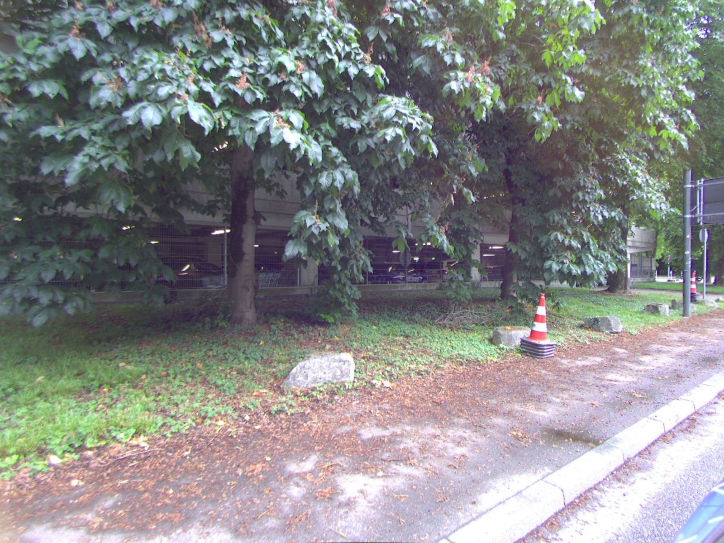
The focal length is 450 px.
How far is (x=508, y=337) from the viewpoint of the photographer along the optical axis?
23.9ft

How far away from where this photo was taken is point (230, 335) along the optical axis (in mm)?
6404

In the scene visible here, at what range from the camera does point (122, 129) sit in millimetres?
3159

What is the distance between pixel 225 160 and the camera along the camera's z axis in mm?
4405

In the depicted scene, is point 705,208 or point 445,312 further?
point 705,208

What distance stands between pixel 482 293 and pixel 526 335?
27.7 ft

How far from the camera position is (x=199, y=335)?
250 inches

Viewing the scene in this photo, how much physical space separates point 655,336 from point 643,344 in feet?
3.72

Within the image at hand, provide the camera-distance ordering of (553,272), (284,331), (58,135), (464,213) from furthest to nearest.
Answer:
1. (464,213)
2. (553,272)
3. (284,331)
4. (58,135)

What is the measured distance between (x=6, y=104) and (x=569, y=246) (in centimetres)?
840

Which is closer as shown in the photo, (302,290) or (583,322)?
(583,322)

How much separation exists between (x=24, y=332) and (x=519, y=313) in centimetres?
836

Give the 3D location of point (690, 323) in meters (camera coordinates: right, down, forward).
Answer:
(8.16, 1.25, 11.09)

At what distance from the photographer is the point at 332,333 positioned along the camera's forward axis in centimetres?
714

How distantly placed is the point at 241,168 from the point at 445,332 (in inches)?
173

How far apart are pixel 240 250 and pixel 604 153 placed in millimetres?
7705

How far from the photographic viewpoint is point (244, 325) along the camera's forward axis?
687 centimetres

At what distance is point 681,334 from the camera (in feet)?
30.9

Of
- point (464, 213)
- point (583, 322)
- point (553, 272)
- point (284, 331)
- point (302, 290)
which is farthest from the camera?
point (302, 290)

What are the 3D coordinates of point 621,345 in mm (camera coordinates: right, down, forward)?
(4598, 1265, 7935)

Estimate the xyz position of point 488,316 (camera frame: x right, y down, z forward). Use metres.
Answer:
(2.69, 0.93, 9.54)

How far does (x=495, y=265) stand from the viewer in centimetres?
1935

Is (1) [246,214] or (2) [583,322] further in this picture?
(2) [583,322]
